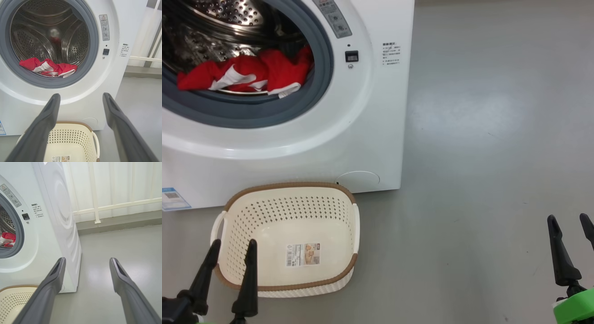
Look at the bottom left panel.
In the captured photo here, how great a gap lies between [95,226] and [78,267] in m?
0.564

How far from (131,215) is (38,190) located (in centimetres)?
116.8

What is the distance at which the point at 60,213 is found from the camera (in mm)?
506

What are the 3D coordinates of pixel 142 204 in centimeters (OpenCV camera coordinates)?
(64.6, -40.9, 114.0)

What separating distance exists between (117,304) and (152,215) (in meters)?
1.017

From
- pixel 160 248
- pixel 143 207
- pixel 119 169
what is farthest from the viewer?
pixel 143 207

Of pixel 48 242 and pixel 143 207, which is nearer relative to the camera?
pixel 48 242

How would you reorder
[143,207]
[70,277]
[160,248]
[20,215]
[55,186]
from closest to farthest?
[20,215], [55,186], [70,277], [160,248], [143,207]

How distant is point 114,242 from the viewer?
0.973 meters

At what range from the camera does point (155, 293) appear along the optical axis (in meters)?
0.531

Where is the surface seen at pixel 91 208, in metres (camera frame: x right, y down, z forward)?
(0.107, -0.362, 1.171)

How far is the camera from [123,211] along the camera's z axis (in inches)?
50.49

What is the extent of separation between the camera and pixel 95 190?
3.514ft

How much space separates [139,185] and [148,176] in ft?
0.370

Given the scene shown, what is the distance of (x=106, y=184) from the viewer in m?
1.129

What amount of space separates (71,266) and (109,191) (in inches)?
37.27

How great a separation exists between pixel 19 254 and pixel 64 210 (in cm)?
30.8

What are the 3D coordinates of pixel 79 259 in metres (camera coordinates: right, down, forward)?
(-0.012, 0.118, 0.818)

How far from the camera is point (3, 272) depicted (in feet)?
1.860

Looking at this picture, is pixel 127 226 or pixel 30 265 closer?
pixel 30 265

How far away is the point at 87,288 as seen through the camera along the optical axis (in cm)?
64.0

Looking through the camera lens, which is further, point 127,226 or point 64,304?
point 127,226

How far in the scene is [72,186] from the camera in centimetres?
112.8
